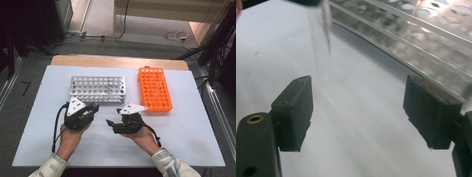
In the real scene, pixel (456, 59) and pixel (450, 159) are separated by 10 cm, point to point.
The range from the camera to pixel (374, 116) is 18 cm.
Comparing how far pixel (456, 59) and pixel (396, 48) are from the camera, the nearer is pixel (456, 59).
The distance from the camera to pixel (315, 133) is 17 cm.
